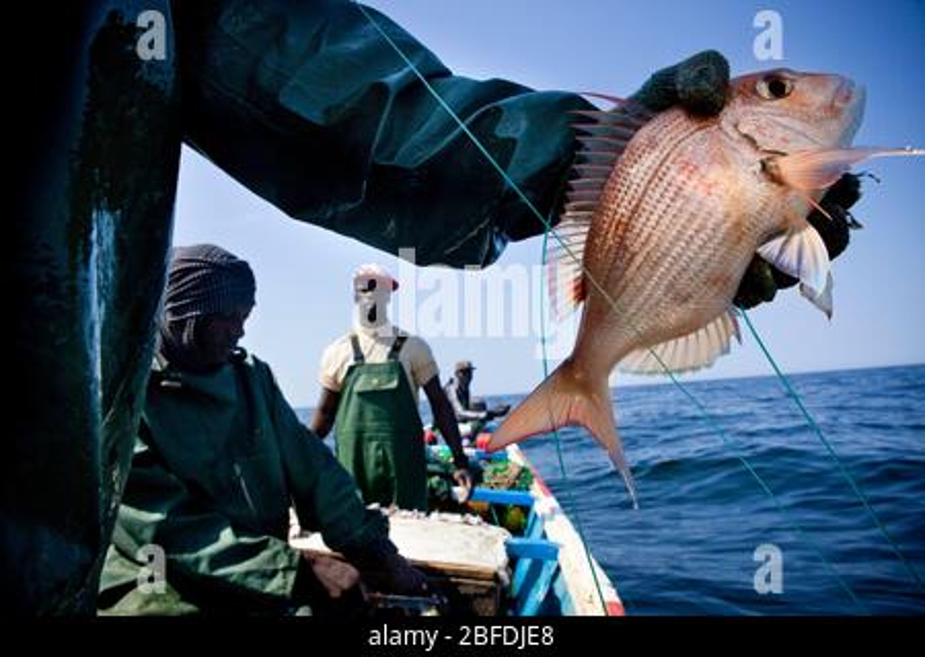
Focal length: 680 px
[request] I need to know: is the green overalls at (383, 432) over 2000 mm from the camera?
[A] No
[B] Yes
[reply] [B] Yes
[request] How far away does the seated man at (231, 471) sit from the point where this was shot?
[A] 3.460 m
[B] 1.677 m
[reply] [B] 1.677 m
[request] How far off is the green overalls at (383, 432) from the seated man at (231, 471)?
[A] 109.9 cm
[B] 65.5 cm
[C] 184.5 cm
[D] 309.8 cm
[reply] [A] 109.9 cm
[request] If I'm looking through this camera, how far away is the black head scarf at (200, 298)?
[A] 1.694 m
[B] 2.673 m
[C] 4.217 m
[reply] [A] 1.694 m
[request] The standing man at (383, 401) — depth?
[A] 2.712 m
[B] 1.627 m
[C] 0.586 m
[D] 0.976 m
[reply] [A] 2.712 m
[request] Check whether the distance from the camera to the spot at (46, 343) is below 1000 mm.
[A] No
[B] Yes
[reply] [B] Yes
